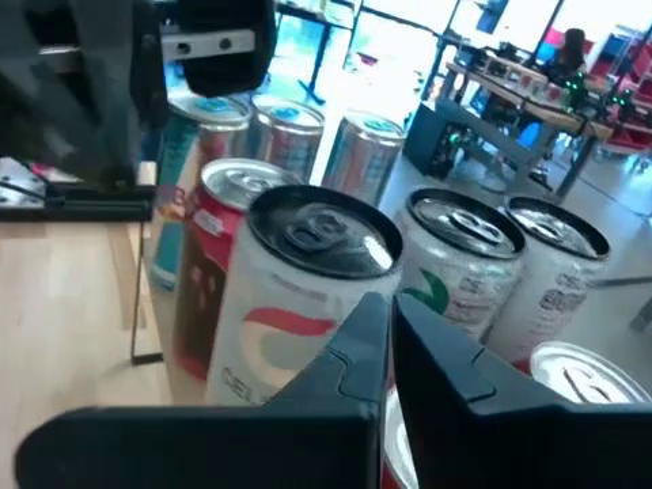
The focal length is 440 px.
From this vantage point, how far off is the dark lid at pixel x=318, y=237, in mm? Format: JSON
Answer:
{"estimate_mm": 142}
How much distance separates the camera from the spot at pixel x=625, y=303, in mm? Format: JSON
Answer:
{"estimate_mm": 2699}
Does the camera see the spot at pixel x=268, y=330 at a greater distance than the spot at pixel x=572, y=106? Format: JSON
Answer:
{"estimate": false}
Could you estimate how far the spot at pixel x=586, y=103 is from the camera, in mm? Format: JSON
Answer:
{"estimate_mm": 3121}
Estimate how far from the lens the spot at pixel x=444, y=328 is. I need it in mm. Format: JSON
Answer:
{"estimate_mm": 83}
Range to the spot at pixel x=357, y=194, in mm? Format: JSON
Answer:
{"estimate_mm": 347}
